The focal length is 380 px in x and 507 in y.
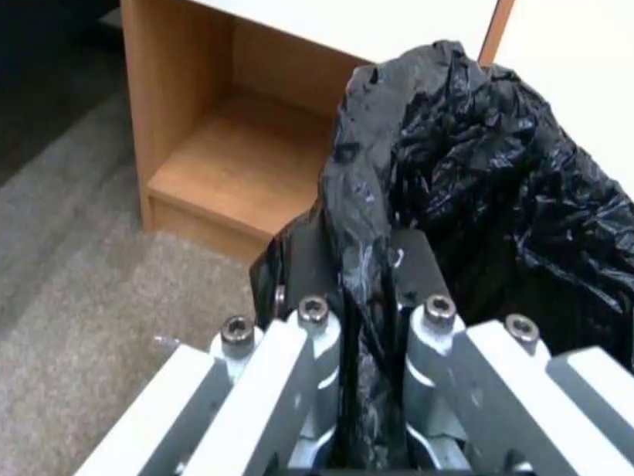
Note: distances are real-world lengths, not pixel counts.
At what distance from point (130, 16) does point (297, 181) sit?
0.914ft

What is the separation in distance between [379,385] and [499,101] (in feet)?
0.336

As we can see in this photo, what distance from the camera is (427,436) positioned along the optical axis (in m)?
0.095

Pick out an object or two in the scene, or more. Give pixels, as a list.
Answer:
- black bag (503,178)

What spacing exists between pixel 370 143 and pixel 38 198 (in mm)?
625

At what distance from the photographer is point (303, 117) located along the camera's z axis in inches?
28.05

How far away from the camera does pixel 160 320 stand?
48.4 cm

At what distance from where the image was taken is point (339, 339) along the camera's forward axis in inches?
3.53

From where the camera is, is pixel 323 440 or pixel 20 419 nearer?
pixel 323 440

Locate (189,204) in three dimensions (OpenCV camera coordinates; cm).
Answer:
(-17.7, -3.5, 52.2)

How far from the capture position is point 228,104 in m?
0.687

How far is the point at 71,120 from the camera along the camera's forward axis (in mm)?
688

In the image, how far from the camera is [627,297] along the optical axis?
0.132 meters

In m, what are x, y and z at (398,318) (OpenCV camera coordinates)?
(0.020, 0.015, 0.093)

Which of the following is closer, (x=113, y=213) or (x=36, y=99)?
(x=113, y=213)

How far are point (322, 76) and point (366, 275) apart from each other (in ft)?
2.149

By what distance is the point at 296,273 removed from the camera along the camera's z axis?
103 mm

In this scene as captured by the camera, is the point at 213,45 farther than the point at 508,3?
Yes
